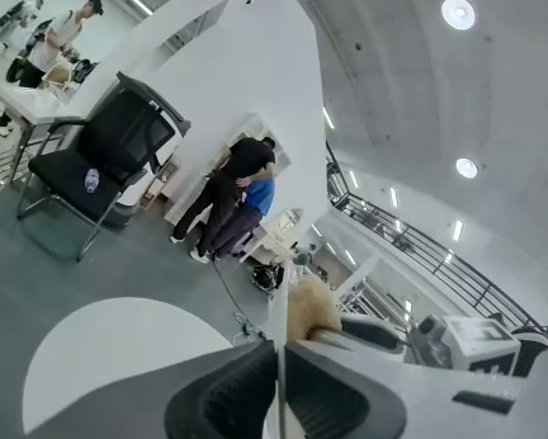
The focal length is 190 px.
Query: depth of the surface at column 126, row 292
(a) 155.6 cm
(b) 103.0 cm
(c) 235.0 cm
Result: b
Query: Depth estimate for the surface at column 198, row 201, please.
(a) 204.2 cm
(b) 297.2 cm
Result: a
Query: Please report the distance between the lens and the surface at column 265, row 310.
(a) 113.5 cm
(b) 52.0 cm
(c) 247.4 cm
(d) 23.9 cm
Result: c
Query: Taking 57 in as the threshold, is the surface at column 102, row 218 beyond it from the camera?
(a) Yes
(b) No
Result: b
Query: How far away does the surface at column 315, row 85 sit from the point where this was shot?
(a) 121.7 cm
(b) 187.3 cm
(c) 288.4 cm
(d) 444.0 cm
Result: c
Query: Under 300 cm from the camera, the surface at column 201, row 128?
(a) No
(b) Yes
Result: b
